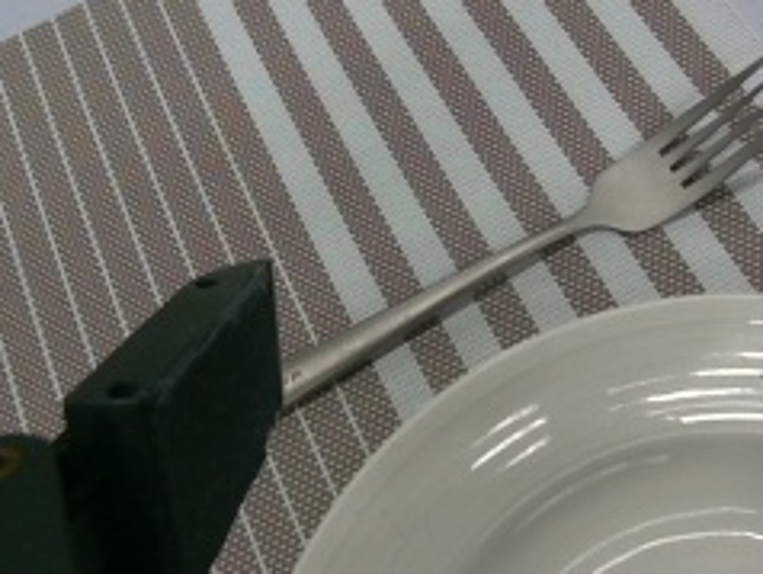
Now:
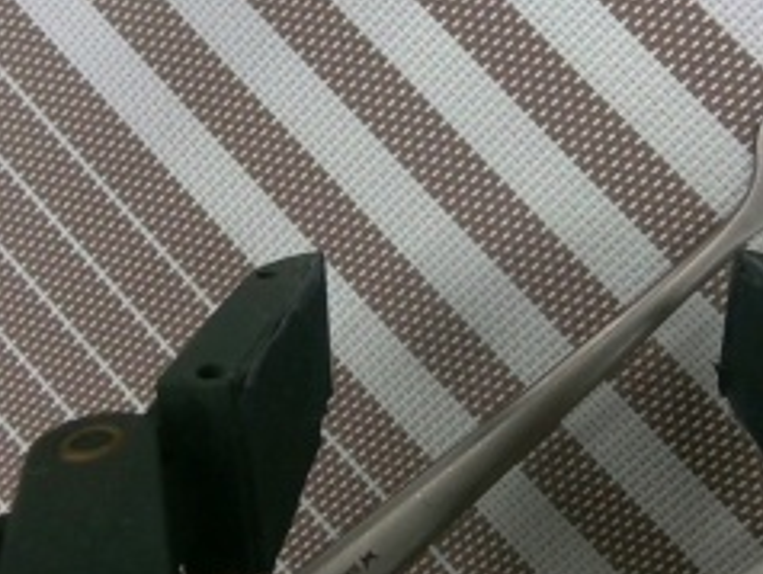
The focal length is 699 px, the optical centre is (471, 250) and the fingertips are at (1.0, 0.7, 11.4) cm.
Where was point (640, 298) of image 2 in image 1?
[506, 254]
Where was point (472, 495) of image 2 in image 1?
[373, 354]
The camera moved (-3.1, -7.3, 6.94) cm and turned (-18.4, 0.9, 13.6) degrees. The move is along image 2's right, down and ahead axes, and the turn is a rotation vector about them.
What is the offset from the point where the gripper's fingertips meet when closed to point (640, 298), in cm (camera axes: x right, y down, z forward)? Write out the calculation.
In image 1: (506, 254)
Lens distortion: small
Corrected for the turn = (506, 254) rotated by (18.4, -0.9, -13.6) degrees = (469, 16)
Parallax in y = 16 − 298 = -282 px
Pixels from centre = 16 − 250 = -234 px
Depth = (focal length × move down − pixels from centre × move ahead) ÷ parallax = (699 × (-7.3) − (-234) × 6.94) ÷ (-282) = (-5102.7 − (-1623.96)) ÷ (-282) = -3478.74 ÷ (-282) = 12.3 cm
Right of the camera = (x − centre x) × depth ÷ focal length = (640 − 471) × 12.3 ÷ 699 = 3.0 cm
Down from the camera = (y − centre y) × depth ÷ focal length = (298 − 250) × 12.3 ÷ 699 = 0.8 cm
From the fingertips = (right, down, depth) − fingertips = (3.0, 0.8, 12.3) − (1.0, 0.7, 11.4) = (2.0, 0.1, 0.9) cm
Would the fingertips close on that exact spot? maybe
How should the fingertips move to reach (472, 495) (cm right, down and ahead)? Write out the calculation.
In image 1: (373, 354)
Lens distortion: small
Corrected for the turn = (373, 354) rotated by (18.4, -0.9, -13.6) degrees = (362, 151)
Parallax in y = 151 − 495 = -344 px
Pixels from centre = 151 − 250 = -99 px
Depth = (focal length × move down − pixels from centre × move ahead) ÷ parallax = (699 × (-7.3) − (-99) × 6.94) ÷ (-344) = (-5102.7 − (-687.06)) ÷ (-344) = -4415.64 ÷ (-344) = 12.8 cm
Right of the camera = (x − centre x) × depth ÷ focal length = (472 − 471) × 12.8 ÷ 699 = 0.0 cm
Down from the camera = (y − centre y) × depth ÷ focal length = (495 − 250) × 12.8 ÷ 699 = 4.5 cm
From the fingertips = (right, down, depth) − fingertips = (0.0, 4.5, 12.8) − (1.0, 0.7, 11.4) = (-1.0, 3.8, 1.4) cm
Would the fingertips close on that exact spot? no
